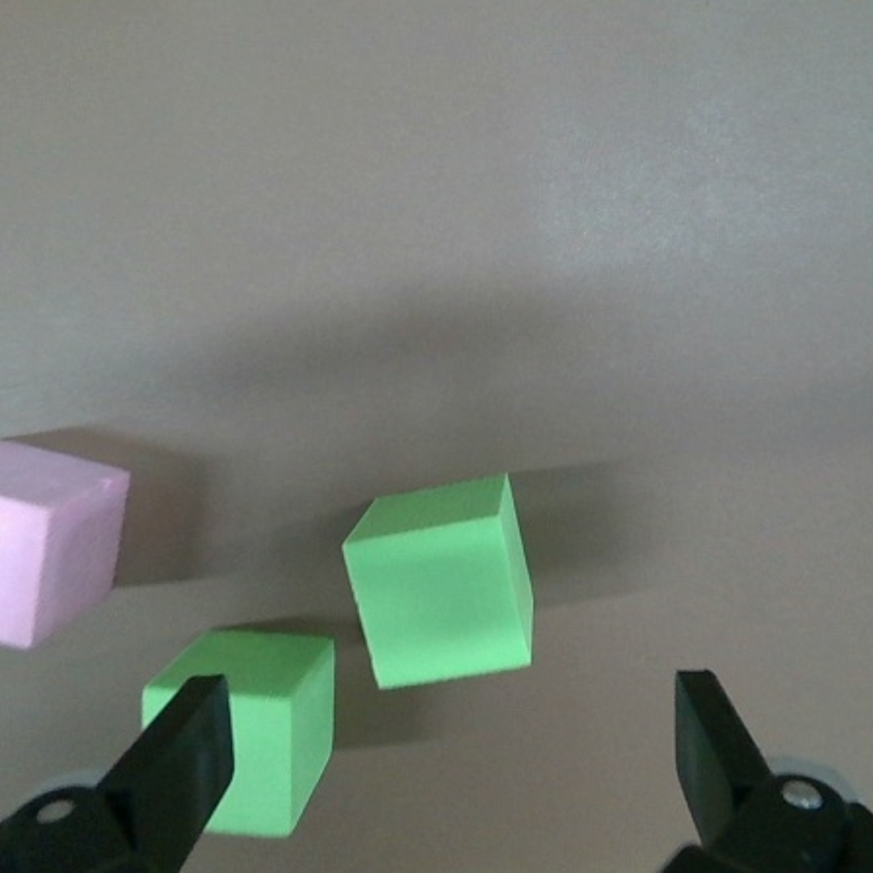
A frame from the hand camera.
(1) If this photo were mirrored horizontally, would the green block located at x=280, y=676 appear to the left or right of the purple block located at x=2, y=530?
a. left b. right
Solution: a. left
(2) If the green block located at x=280, y=676 tows the purple block located at x=2, y=530 behind it, which way is the pair heading in the image, left or right?
a. right b. left
Solution: a. right
(3) Ranking the objects by how close they appear to the image's bottom edge, closest first, does the green block located at x=280, y=676 rank above the purple block located at x=2, y=530?
a. yes b. no
Solution: a. yes
(4) If a printer prints this photo starting from its top edge, which of the green block located at x=280, y=676 or the purple block located at x=2, y=530 gets printed first?
a. the green block b. the purple block
Solution: b. the purple block
